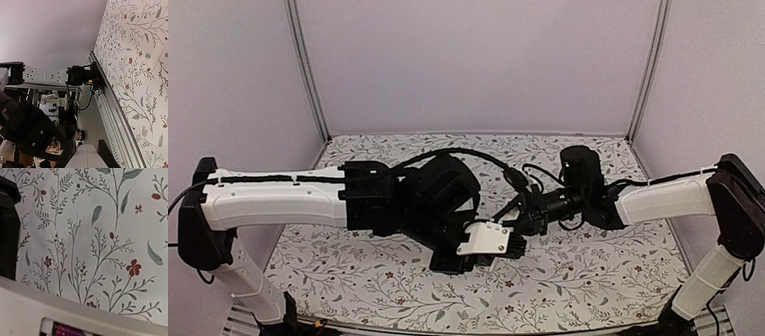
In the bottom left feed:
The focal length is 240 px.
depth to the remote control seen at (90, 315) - 0.10 meters.
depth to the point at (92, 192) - 0.31 meters.
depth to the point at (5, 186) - 0.15 meters.
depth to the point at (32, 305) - 0.11 meters.
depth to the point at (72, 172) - 0.33 meters.
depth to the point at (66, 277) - 0.32 meters.
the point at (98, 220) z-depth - 0.30 meters.
